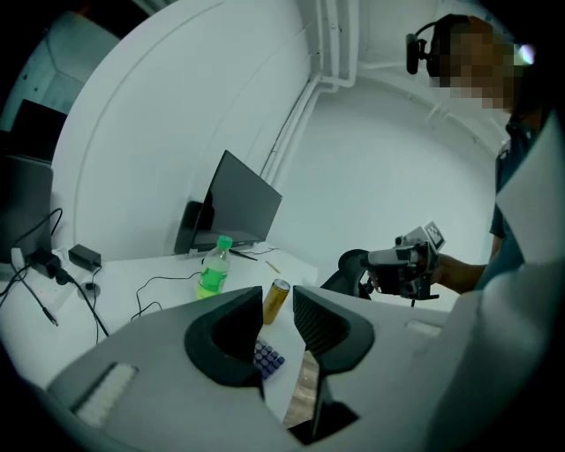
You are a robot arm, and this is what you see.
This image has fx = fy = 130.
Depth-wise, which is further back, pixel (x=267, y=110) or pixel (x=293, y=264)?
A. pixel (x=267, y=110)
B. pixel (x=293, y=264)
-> B.
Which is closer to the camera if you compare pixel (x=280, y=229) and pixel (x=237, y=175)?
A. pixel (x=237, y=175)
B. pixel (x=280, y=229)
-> A.
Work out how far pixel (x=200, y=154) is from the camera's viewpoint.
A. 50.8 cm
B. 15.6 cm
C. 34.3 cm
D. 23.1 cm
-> A.
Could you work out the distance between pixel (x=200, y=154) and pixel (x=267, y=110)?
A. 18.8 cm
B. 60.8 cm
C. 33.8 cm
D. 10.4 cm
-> B.
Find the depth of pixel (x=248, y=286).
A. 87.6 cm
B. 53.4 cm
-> B.
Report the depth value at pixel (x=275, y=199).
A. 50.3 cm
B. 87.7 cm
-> B.
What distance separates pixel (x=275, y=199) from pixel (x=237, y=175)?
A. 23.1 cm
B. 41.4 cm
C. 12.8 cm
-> B.
